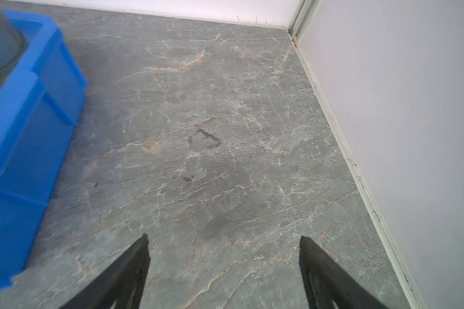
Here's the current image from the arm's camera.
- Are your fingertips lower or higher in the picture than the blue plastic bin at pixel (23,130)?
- Lower.
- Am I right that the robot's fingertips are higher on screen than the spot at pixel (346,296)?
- Yes.
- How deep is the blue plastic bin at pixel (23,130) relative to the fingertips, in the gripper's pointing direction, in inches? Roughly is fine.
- Roughly 3 in.
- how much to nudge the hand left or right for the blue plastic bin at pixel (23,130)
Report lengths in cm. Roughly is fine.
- 16 cm to the left.
